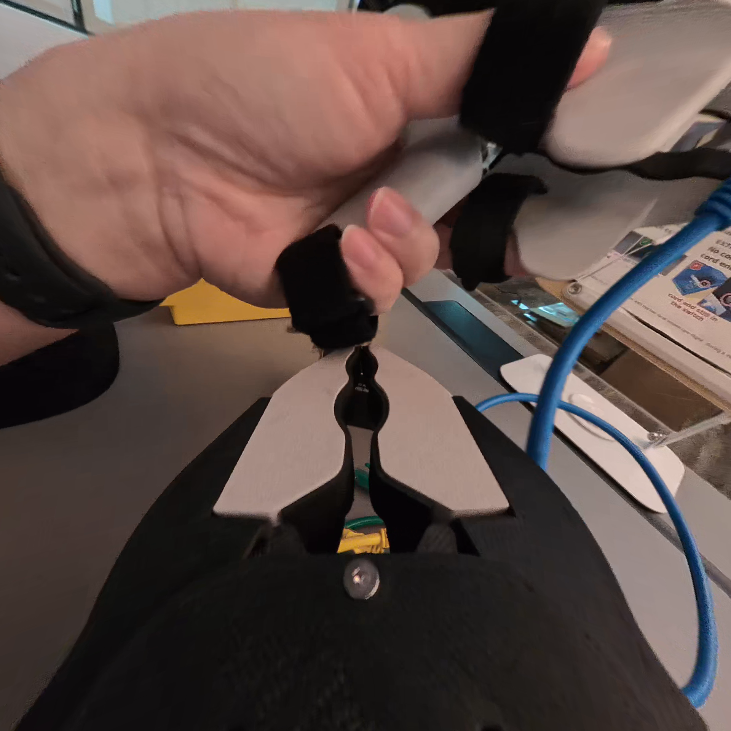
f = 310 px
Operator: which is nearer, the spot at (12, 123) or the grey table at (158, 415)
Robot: spot at (12, 123)
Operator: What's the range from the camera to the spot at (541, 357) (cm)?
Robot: 49.9
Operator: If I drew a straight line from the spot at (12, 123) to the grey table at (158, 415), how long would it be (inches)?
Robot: 7.3
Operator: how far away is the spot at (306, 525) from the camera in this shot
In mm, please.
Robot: 69
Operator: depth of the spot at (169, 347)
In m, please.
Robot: 0.269
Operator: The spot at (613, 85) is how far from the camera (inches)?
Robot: 2.9
